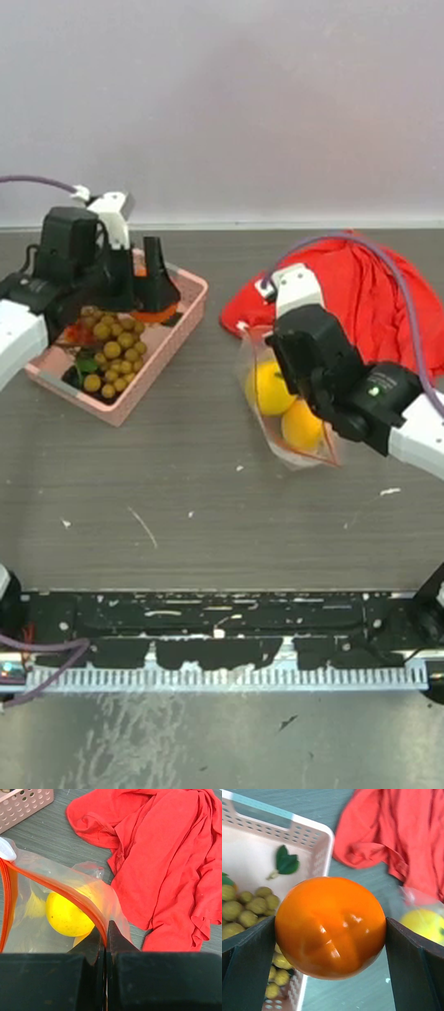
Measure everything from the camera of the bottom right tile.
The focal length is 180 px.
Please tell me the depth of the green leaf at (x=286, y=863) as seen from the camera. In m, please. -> 0.319 m
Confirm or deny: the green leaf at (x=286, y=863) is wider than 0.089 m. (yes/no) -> no
